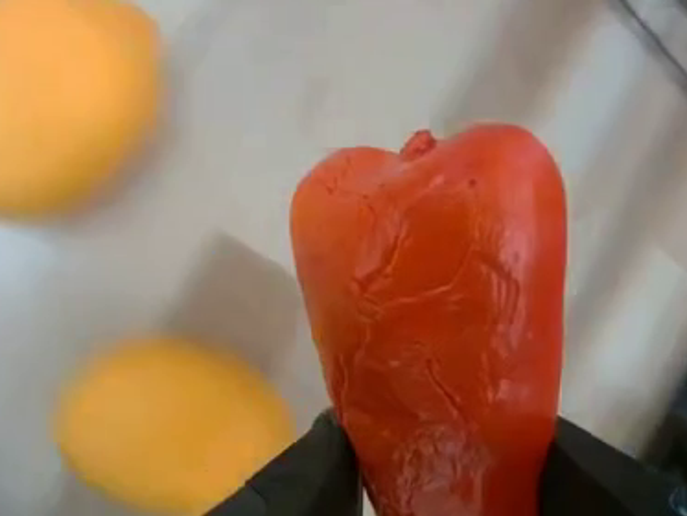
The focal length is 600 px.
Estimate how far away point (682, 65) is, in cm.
28.8
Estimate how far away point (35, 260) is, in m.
0.201
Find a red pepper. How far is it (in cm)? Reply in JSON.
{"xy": [428, 223], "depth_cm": 7.7}
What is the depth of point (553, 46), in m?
0.261
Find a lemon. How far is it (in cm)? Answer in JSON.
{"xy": [30, 89], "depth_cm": 15.3}
